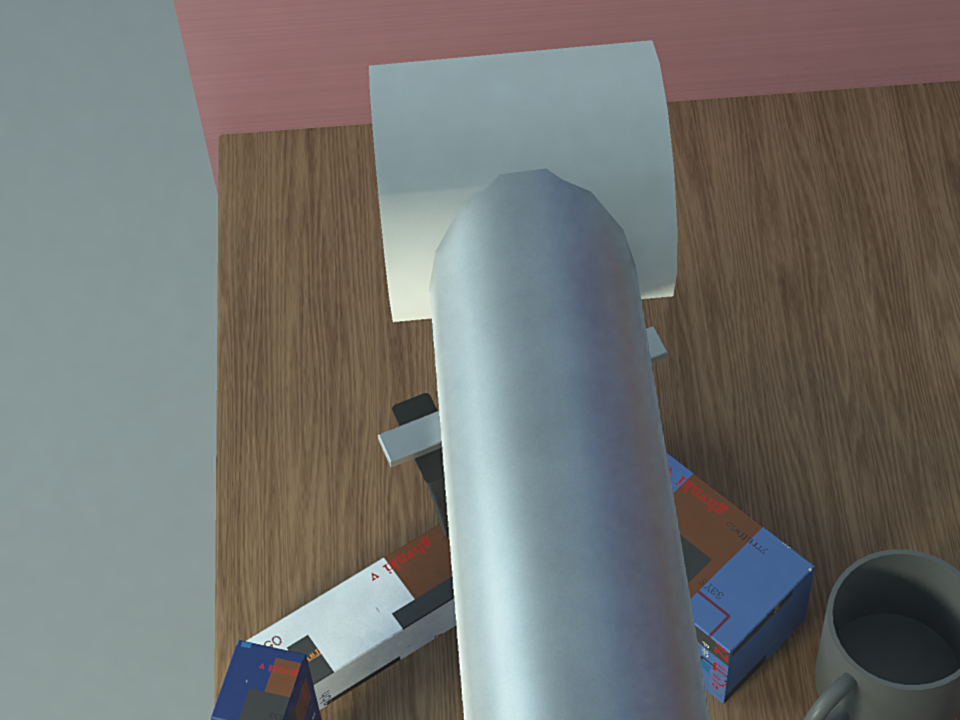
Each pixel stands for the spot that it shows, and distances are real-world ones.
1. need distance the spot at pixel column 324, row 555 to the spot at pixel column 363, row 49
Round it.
1 foot.
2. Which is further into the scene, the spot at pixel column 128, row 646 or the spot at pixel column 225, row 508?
The spot at pixel column 128, row 646.
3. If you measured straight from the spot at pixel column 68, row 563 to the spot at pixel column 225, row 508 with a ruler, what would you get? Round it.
3 feet.
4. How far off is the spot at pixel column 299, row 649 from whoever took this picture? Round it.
4 feet.
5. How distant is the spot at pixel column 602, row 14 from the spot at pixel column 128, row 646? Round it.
4 feet.
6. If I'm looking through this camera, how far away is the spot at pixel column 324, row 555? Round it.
4 feet.
